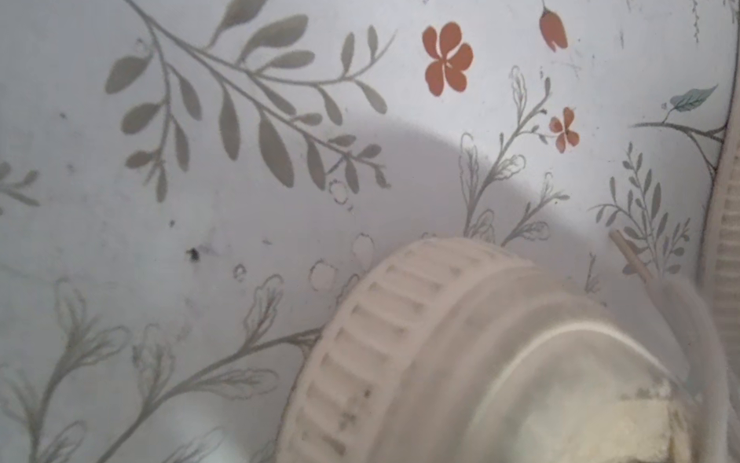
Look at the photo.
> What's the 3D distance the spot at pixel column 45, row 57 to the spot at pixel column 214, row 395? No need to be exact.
6cm
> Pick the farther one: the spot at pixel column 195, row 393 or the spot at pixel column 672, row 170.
the spot at pixel column 672, row 170
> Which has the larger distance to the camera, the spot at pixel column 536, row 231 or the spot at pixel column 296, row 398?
the spot at pixel column 536, row 231
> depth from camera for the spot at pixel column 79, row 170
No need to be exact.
10cm
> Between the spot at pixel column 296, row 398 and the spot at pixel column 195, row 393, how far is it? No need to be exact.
2cm
